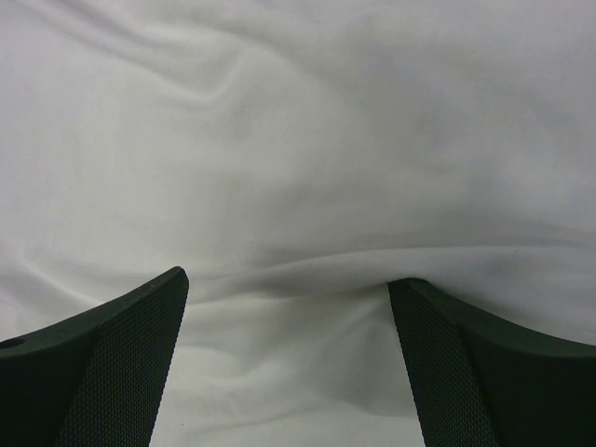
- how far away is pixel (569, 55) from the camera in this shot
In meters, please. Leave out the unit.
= 0.114
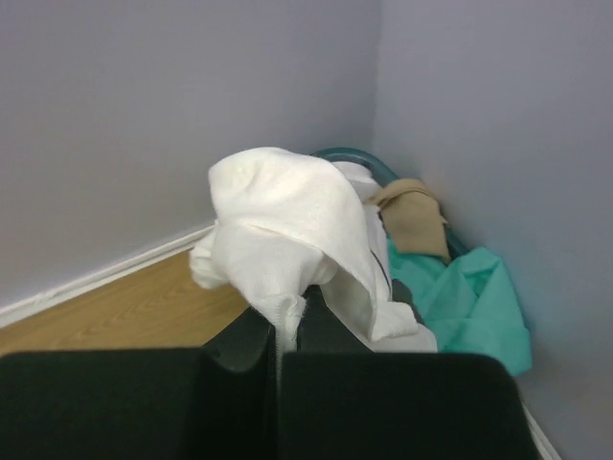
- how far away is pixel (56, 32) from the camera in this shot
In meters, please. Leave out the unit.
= 0.313
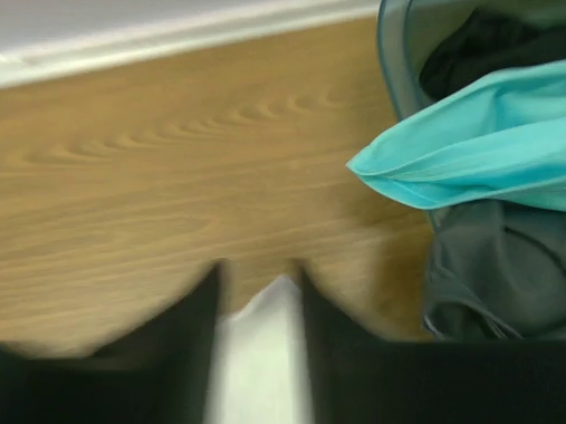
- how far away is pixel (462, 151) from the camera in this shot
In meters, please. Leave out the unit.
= 0.198
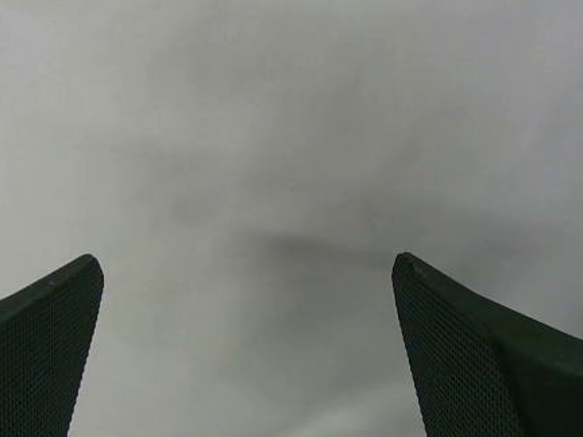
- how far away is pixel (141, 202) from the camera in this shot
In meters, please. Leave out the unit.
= 0.219
